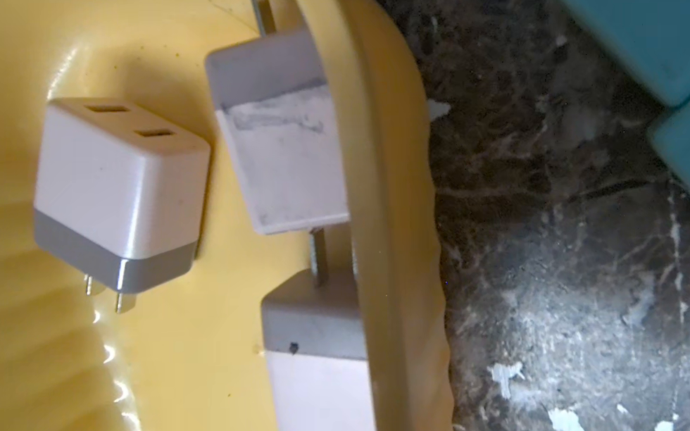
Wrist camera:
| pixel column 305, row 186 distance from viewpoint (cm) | 12.5 |
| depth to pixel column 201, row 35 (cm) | 16.4 |
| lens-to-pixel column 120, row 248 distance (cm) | 16.3 |
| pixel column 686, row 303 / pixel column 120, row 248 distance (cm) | 16.5 |
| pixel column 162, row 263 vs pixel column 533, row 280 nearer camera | pixel column 533, row 280 |
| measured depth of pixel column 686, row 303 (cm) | 11.2 |
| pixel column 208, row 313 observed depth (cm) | 19.1 |
